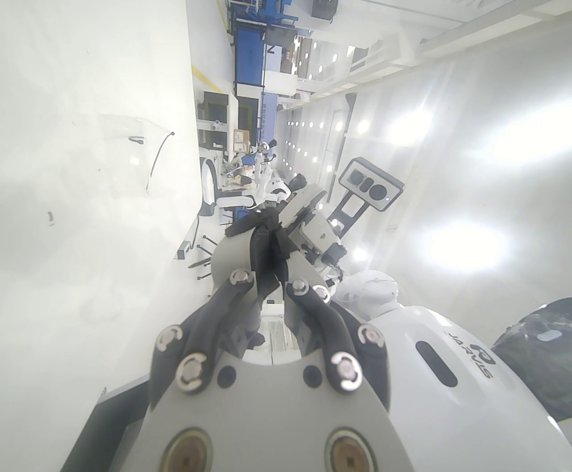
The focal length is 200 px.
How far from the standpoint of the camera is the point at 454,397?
288 mm

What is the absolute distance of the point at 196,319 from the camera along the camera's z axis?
0.08 meters

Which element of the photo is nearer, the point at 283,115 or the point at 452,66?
the point at 452,66

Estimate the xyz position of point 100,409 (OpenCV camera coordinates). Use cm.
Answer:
(-38.6, 38.8, 44.2)

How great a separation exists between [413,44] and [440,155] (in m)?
2.19

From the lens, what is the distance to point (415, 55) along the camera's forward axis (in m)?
3.72

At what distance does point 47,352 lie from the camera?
0.17 m

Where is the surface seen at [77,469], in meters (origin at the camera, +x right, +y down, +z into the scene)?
(-0.384, 0.457, 0.386)

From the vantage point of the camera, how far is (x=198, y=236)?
9.923ft

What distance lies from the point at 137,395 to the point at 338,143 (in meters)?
6.66

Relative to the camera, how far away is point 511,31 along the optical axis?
283.5 cm

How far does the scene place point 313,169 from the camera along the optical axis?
21.194ft

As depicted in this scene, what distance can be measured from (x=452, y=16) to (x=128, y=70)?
18.495 feet

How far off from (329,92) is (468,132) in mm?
3776

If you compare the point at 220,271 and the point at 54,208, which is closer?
the point at 220,271

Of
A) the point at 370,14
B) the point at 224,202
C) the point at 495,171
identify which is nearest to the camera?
the point at 224,202

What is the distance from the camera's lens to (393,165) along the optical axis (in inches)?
171.28

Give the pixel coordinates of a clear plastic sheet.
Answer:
(112, 151)
